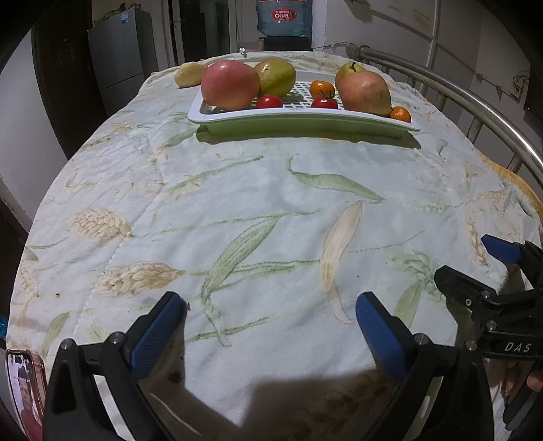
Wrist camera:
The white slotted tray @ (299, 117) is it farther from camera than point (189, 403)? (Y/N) Y.
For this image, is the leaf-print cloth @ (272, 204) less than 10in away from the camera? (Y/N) Y.
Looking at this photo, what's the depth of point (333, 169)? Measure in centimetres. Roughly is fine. 18cm.
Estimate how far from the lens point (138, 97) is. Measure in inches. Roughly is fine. 15in.
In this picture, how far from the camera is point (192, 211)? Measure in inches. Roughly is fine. 6in.
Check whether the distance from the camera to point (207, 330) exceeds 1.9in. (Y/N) Y.
